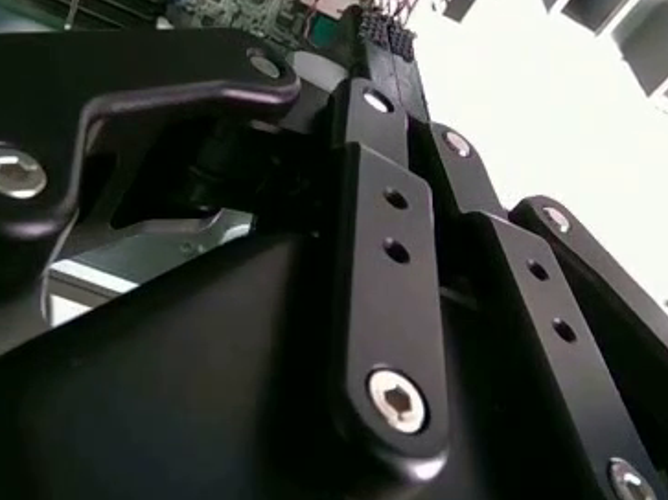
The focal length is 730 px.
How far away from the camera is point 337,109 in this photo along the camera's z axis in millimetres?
122

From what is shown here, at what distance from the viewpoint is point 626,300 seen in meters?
0.118

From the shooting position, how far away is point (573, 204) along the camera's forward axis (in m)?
0.448

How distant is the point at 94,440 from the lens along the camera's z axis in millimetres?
61

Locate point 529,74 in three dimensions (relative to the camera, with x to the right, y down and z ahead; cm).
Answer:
(10.4, -9.4, 38.6)

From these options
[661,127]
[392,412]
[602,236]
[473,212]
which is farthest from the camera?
[602,236]

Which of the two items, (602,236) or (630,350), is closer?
(630,350)

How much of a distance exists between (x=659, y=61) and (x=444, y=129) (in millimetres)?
257

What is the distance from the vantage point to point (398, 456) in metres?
0.067

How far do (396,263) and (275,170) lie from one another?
0.038 meters

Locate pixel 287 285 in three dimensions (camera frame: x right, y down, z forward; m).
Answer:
(-0.006, 0.004, 0.088)

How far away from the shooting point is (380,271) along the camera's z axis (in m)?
0.086

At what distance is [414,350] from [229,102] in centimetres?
5.0

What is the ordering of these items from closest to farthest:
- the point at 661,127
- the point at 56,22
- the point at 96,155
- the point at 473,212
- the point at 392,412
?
the point at 392,412
the point at 96,155
the point at 473,212
the point at 56,22
the point at 661,127

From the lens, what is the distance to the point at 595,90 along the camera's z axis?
392 millimetres

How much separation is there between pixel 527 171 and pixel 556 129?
0.107 ft

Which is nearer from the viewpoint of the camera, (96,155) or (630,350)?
(96,155)

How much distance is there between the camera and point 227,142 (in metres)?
0.113

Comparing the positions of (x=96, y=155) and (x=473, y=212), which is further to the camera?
(x=473, y=212)

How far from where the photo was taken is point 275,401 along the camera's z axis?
74 mm

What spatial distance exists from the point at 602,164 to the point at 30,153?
0.399 m

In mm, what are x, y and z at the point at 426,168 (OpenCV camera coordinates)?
(16, -15, 130)
